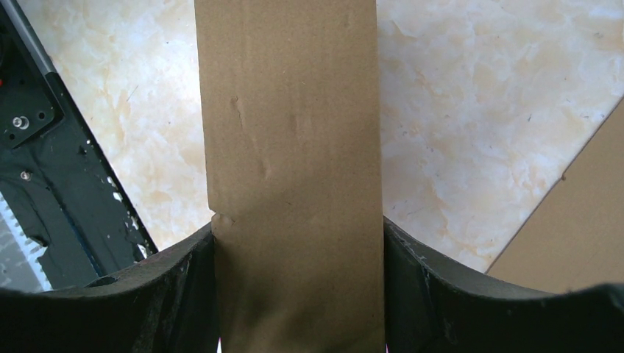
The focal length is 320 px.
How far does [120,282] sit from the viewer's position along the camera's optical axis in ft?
0.240

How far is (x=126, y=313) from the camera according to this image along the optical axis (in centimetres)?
5.8

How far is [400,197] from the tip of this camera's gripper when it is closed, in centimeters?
16.0

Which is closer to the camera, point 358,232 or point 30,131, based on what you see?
point 358,232

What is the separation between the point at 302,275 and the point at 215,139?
0.183 ft

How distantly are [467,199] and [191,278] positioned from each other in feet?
0.835

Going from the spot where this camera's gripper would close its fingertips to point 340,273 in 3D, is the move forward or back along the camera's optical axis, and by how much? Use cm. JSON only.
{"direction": "back", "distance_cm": 3.9}

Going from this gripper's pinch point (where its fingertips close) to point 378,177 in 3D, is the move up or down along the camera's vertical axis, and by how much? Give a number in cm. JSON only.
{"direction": "up", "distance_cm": 2.1}

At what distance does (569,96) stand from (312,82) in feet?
0.890

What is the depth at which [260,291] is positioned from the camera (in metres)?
0.112

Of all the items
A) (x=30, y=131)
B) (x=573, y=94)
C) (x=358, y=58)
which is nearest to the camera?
(x=358, y=58)

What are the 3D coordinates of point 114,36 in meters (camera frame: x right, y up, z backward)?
(-0.198, 0.142, -0.314)

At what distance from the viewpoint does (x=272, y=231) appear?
0.110 m

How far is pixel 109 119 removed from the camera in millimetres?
318

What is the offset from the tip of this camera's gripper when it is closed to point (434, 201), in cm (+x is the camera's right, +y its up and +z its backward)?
(11.3, 0.0, -13.3)

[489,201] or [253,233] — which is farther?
[489,201]

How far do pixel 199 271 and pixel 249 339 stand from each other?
0.117ft

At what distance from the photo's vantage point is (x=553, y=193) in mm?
268

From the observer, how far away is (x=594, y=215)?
264 millimetres

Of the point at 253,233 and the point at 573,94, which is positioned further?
the point at 573,94

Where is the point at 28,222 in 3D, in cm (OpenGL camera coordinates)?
(-29.6, -4.6, -32.8)

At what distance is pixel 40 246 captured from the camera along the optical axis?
327mm

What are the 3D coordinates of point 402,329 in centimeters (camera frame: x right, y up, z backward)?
(2.9, -4.8, -10.2)

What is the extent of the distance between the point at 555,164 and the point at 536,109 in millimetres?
50

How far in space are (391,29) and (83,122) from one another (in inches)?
12.46

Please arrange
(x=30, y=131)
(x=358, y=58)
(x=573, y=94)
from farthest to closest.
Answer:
(x=30, y=131)
(x=573, y=94)
(x=358, y=58)

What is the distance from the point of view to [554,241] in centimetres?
26.9
